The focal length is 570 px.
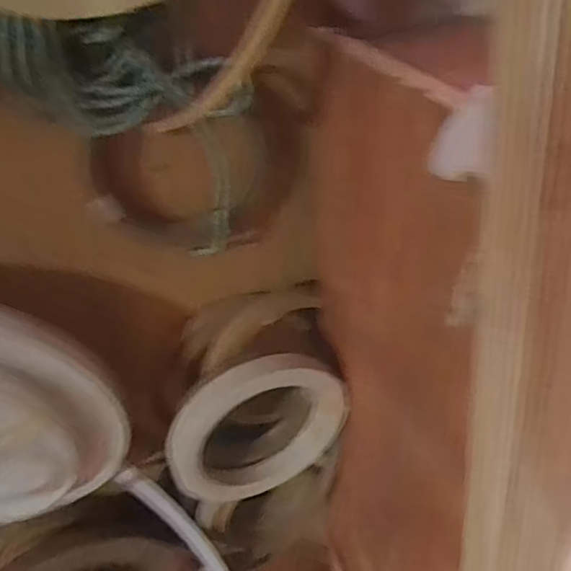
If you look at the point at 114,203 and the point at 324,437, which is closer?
the point at 114,203

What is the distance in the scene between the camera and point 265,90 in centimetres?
47.6

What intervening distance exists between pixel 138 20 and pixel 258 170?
0.167 metres

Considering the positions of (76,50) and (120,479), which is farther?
(120,479)

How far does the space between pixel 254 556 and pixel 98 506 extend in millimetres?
215

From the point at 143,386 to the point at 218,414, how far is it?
0.176m

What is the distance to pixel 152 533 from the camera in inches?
32.53

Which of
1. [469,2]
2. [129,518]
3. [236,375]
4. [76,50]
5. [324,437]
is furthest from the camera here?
[129,518]

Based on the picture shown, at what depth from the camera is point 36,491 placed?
544 millimetres

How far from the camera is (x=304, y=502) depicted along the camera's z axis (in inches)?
29.86

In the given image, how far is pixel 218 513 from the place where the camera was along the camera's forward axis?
2.325 feet

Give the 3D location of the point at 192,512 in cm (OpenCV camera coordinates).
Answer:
(-11.5, 28.2, 70.6)

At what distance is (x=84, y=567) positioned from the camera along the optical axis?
700mm

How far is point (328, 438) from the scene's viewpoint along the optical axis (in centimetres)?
65.0

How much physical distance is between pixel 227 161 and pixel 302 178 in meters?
0.103

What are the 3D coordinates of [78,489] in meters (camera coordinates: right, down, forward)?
(-0.218, 0.215, 0.597)

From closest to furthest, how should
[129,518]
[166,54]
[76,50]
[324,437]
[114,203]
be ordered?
1. [76,50]
2. [166,54]
3. [114,203]
4. [324,437]
5. [129,518]

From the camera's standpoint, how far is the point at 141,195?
495 millimetres

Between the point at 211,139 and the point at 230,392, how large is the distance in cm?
22.9

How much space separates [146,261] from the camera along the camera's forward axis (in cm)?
60.5

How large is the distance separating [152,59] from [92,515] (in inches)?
23.37

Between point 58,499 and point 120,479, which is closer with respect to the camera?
point 58,499

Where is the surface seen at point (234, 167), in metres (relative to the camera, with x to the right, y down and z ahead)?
(-0.043, -0.099, 0.475)
